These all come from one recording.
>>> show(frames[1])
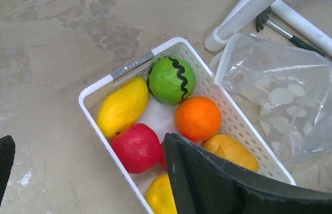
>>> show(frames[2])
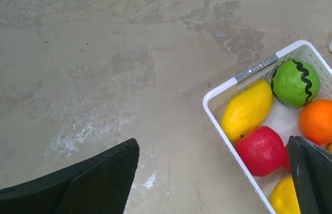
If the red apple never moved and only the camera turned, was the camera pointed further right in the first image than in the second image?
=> yes
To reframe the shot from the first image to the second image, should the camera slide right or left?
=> left
